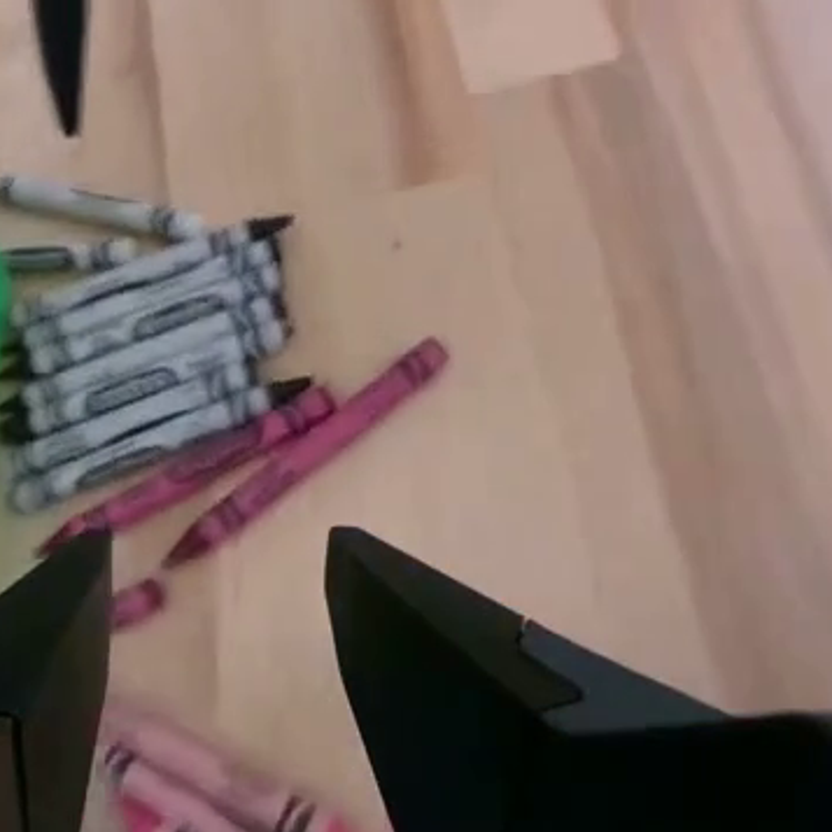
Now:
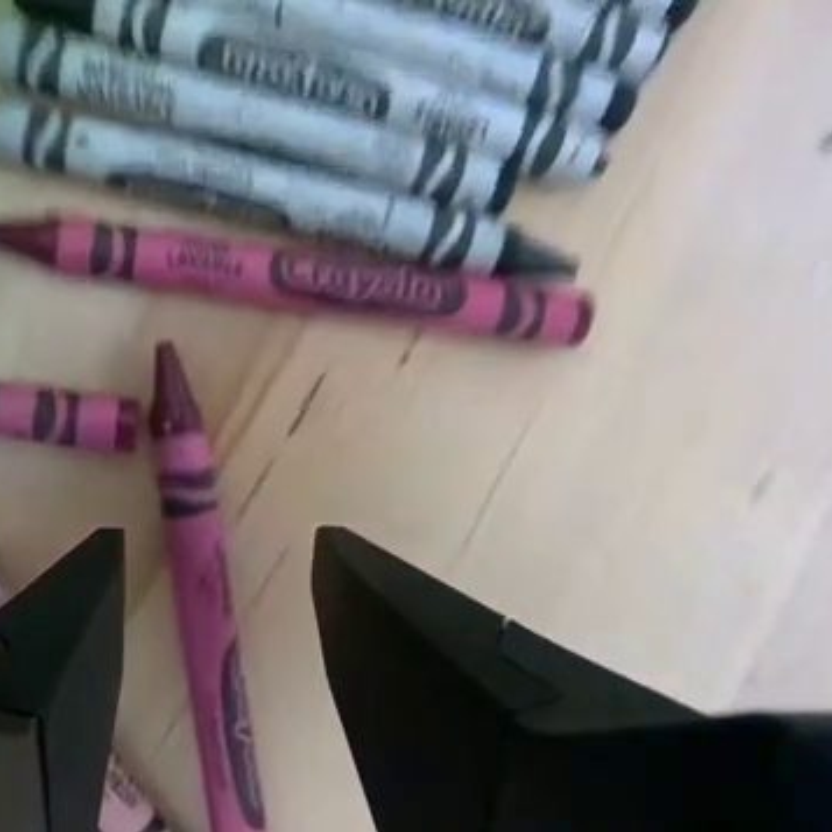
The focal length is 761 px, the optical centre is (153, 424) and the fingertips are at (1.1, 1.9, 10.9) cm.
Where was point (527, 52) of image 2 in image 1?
[219, 313]
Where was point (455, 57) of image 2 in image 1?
[193, 337]
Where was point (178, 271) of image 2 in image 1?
[130, 507]
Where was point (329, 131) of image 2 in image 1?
[158, 401]
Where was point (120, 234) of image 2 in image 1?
[96, 512]
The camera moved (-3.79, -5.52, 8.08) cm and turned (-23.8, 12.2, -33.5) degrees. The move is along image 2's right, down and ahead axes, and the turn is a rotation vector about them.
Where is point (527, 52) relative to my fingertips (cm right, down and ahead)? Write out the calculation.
Same point in image 1: (219, 313)
Lens distortion: small
Corrected for the turn = (219, 313) rotated by (23.8, -12.2, 33.5) degrees = (220, -14)
Parallax in x = 220 - 527 = -307 px
Pixels from centre = 220 - 153 = 67 px
Depth = (focal length × move right - pixels from centre × move ahead) / parallax = (761 × (-3.79) - 67 × 8.08) / (-307) = (-2884.19 - 541.36) / (-307) = -3425.55 / (-307) = 11.2 cm
Right of the camera = (x - centre x) × depth / focal length = (527 - 153) × 11.2 / 761 = 5.5 cm
Down from the camera = (y - centre y) × depth / focal length = (52 - 424) × 11.2 / 761 = -5.5 cm
Offset = (right, down, depth) - fingertips = (5.5, -5.5, 11.2) - (1.1, 1.9, 10.9) = (4.4, -7.4, 0.3) cm
Between the fingers? no
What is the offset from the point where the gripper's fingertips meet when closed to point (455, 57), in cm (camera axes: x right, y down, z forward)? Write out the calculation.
Same point in image 1: (193, 337)
Lens distortion: small
Corrected for the turn = (193, 337) rotated by (23.8, -12.2, 33.5) degrees = (180, -8)
Parallax in x = 180 - 455 = -275 px
Pixels from centre = 180 - 153 = 27 px
Depth = (focal length × move right - pixels from centre × move ahead) / parallax = (761 × (-3.79) - 27 × 8.08) / (-275) = (-2884.19 - 218.16) / (-275) = -3102.35 / (-275) = 11.3 cm
Right of the camera = (x - centre x) × depth / focal length = (455 - 153) × 11.3 / 761 = 4.5 cm
Down from the camera = (y - centre y) × depth / focal length = (57 - 424) × 11.3 / 761 = -5.4 cm
Offset = (right, down, depth) - fingertips = (4.5, -5.4, 11.3) - (1.1, 1.9, 10.9) = (3.4, -7.3, 0.4) cm
Between the fingers? no
